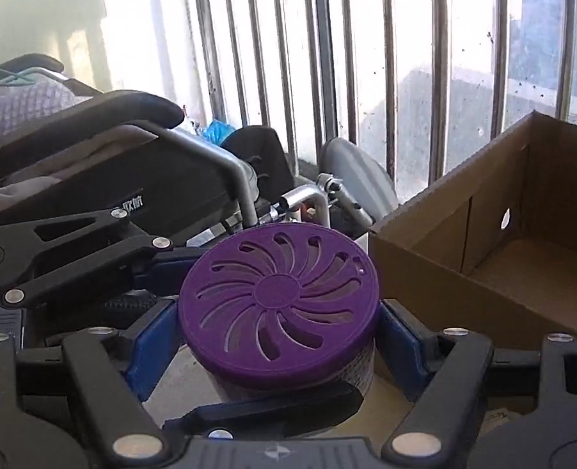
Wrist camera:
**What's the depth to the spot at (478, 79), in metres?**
0.745 metres

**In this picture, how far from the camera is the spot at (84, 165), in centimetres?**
44.9 centimetres

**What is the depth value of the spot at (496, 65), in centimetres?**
68.3 centimetres

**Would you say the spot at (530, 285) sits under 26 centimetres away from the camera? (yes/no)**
no

